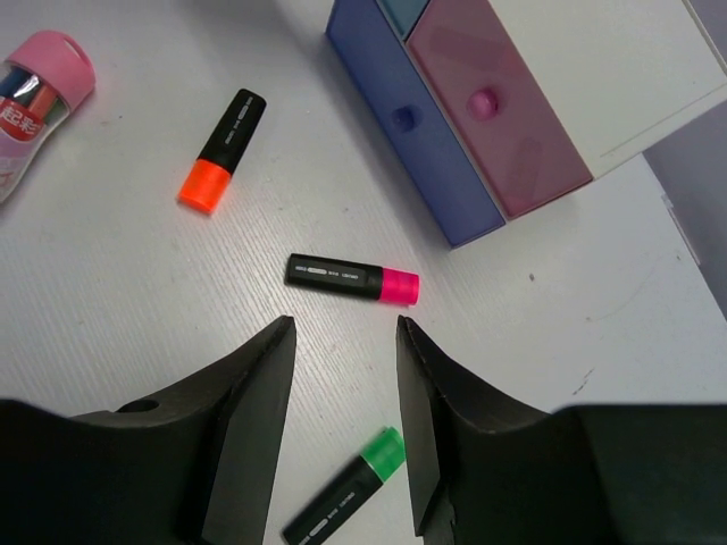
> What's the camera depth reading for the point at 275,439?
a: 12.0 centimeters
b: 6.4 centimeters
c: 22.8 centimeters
a: 12.0 centimeters
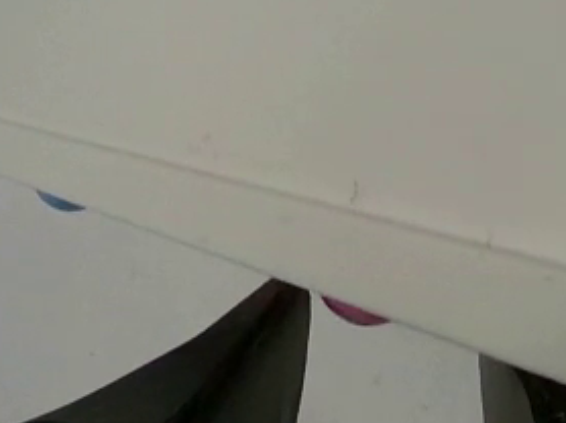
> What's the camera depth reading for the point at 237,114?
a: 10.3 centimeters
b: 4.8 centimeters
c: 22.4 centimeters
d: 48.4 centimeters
a: 10.3 centimeters
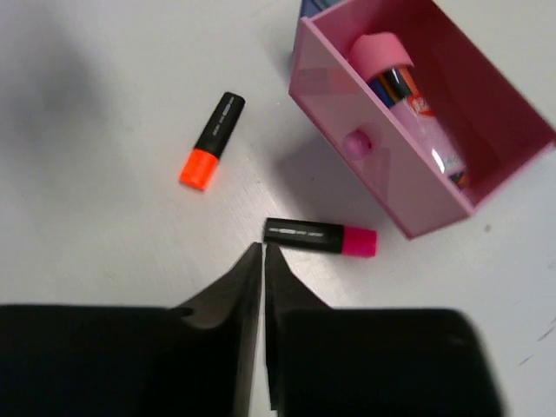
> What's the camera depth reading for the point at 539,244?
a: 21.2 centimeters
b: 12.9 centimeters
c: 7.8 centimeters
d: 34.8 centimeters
d: 34.8 centimeters
